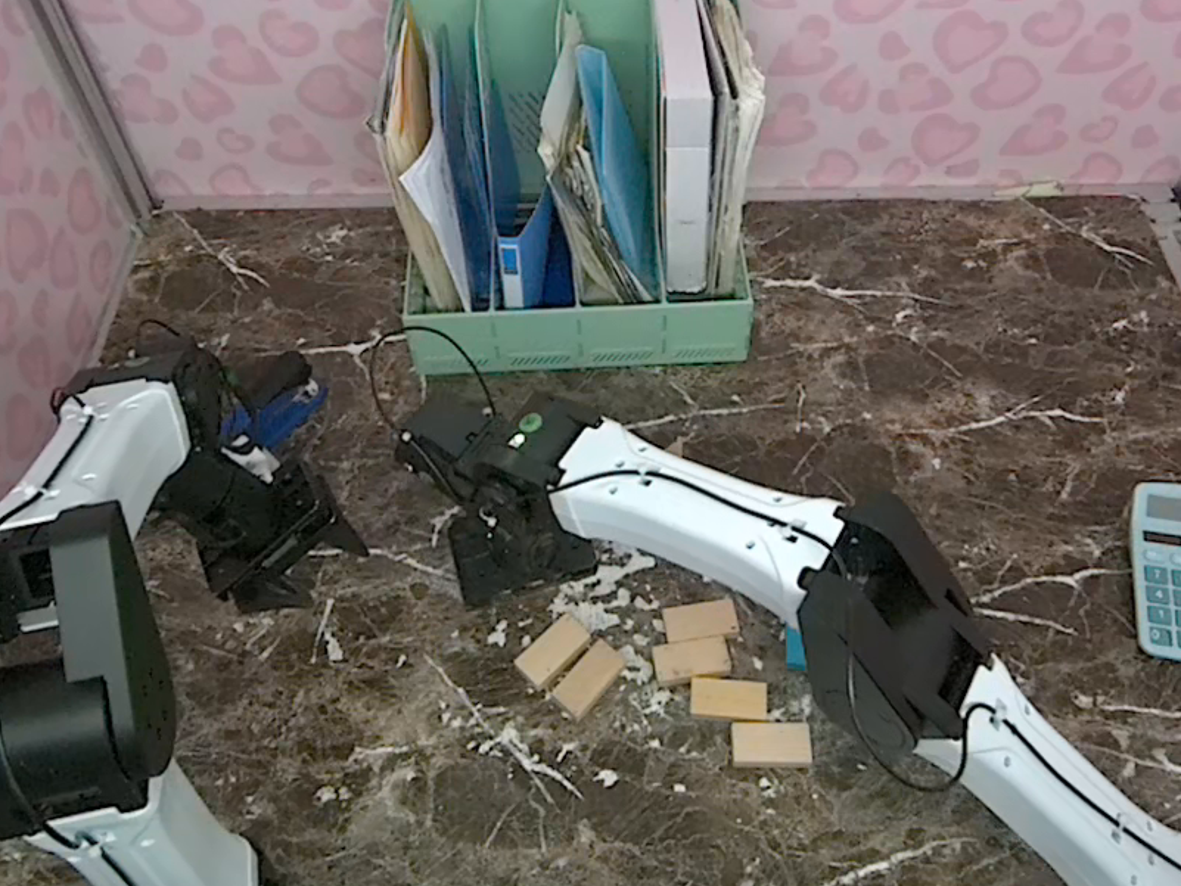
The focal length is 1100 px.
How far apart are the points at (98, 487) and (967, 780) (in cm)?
50.4
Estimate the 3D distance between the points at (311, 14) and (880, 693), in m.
0.826
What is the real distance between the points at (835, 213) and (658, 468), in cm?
63.3
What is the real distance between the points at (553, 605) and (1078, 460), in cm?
50.0
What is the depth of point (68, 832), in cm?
51.0
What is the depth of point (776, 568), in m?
0.601
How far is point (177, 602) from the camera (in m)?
0.940
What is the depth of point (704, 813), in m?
0.826
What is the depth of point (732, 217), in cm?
105.4
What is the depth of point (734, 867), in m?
0.802
